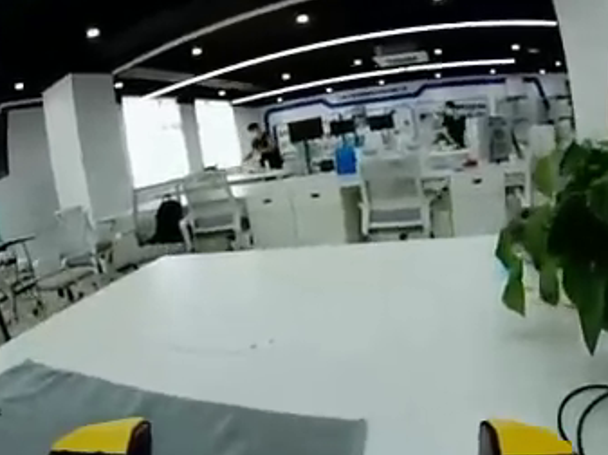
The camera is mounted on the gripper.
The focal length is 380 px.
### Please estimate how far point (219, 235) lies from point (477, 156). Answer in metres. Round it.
2.4 metres

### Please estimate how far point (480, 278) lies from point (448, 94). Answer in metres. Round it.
5.8 metres

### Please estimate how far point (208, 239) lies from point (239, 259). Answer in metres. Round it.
2.1 metres

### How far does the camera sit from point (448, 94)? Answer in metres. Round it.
5.7 metres

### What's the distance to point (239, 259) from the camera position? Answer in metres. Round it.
1.2 metres

